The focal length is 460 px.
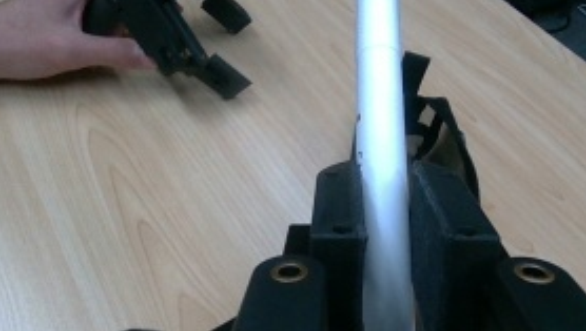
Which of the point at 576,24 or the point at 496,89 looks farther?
the point at 576,24

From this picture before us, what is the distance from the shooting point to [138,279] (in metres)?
0.28

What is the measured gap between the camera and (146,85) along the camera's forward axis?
38.3 centimetres

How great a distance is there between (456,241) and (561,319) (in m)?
0.02

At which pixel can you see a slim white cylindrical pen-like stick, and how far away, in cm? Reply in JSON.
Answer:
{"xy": [382, 140], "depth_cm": 11.1}

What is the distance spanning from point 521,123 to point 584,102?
0.09 m

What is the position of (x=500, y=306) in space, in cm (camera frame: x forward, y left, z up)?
(6.6, -3.2, -2.2)

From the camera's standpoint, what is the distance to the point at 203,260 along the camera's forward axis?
291mm

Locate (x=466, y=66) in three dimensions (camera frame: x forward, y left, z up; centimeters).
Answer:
(44.8, -17.5, 10.0)

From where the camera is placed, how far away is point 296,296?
0.07 meters

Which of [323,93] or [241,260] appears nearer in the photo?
[241,260]

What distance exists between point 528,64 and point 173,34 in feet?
1.17

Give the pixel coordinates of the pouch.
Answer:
(441,140)

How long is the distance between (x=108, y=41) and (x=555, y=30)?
180.2 centimetres

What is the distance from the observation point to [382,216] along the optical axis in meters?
0.10

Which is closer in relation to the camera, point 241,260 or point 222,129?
point 241,260

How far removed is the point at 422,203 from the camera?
0.09m

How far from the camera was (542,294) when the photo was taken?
0.205 feet

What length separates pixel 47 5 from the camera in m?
0.34
